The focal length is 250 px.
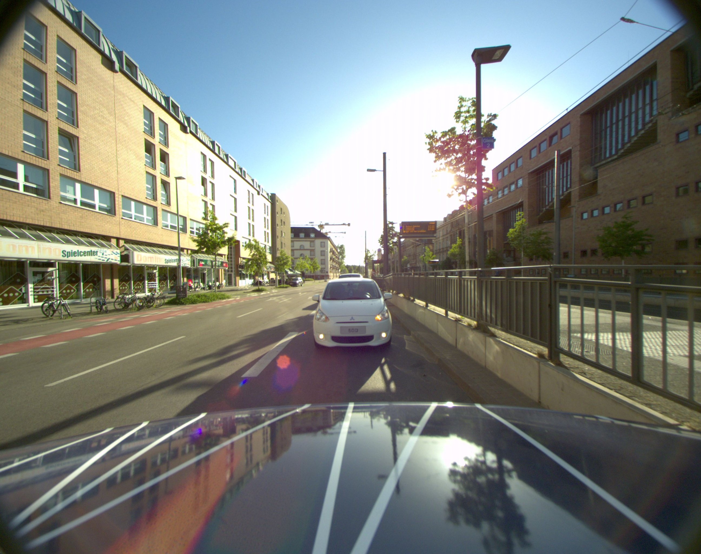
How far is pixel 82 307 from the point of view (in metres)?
15.1

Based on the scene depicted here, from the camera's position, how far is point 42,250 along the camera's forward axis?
44.1 feet

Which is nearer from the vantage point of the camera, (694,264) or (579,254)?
(694,264)

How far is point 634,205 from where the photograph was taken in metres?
24.2

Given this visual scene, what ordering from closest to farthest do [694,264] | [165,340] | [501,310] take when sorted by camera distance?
1. [501,310]
2. [165,340]
3. [694,264]

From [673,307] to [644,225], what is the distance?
21.2 m

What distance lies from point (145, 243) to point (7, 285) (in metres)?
9.12

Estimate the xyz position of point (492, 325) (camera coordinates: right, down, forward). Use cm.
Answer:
(203, 66, 355)

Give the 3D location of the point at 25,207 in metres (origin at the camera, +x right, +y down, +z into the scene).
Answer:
(-17.42, -3.84, 13.11)

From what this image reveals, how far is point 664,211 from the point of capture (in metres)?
21.2

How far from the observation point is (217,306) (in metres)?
15.9

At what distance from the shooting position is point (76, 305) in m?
16.0

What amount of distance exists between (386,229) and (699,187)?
26812 millimetres

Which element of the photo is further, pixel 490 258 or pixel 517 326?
pixel 490 258

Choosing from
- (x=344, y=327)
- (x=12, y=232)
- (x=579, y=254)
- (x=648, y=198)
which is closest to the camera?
(x=344, y=327)

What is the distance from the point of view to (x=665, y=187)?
21161 millimetres

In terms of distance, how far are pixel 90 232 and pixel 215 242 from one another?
24.0 feet

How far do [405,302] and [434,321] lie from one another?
10.3ft

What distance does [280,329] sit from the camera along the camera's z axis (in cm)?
797

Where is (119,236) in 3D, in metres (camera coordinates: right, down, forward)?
(-17.38, -3.19, 18.38)

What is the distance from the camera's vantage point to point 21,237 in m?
13.0

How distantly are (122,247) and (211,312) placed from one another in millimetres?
12469

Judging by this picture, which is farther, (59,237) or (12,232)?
(59,237)
